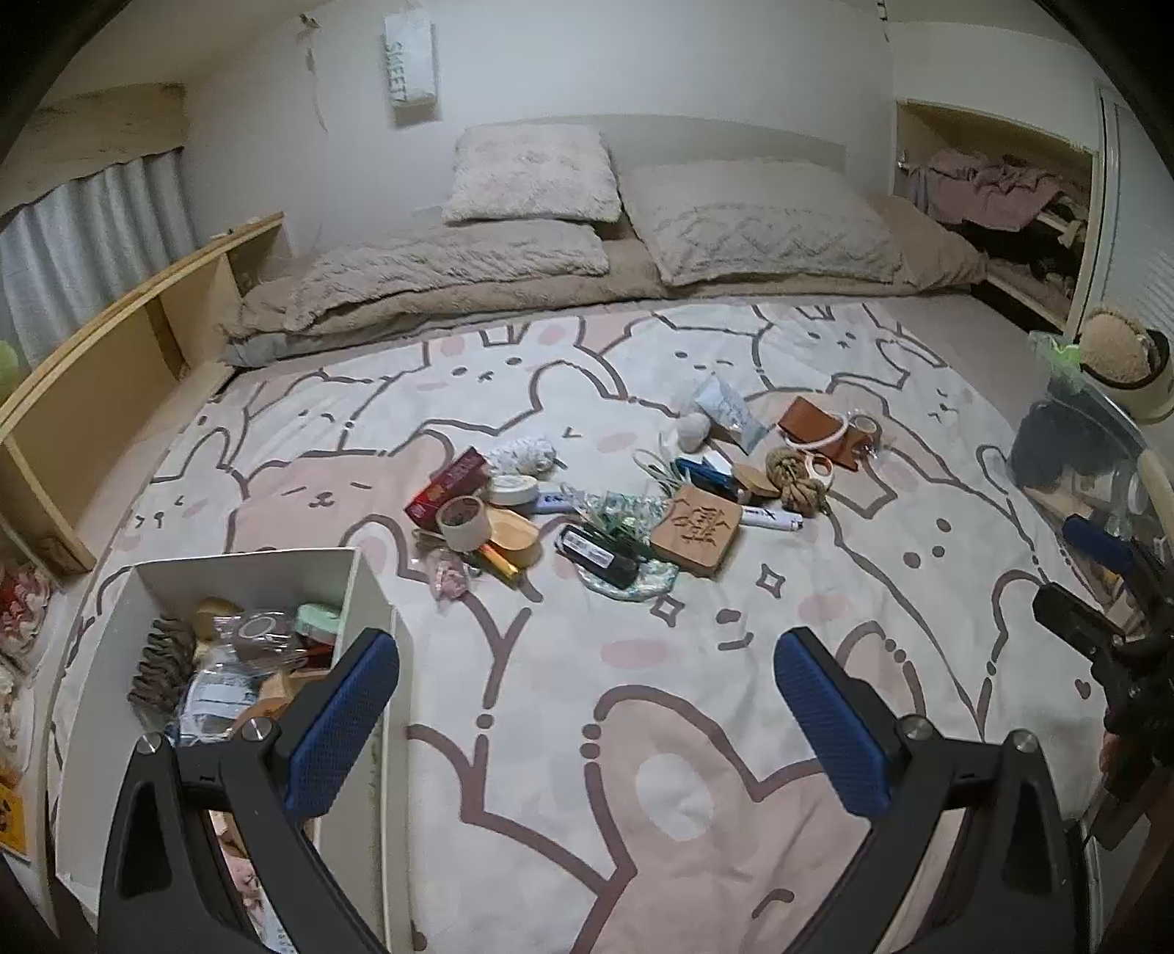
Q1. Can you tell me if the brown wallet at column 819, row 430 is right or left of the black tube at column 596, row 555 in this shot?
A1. Right.

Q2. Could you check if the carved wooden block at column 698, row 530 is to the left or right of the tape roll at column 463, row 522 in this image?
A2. Right.

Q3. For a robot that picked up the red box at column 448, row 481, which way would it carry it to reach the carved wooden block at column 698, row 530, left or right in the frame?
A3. Right.

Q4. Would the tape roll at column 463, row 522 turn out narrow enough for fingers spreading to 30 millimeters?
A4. No.

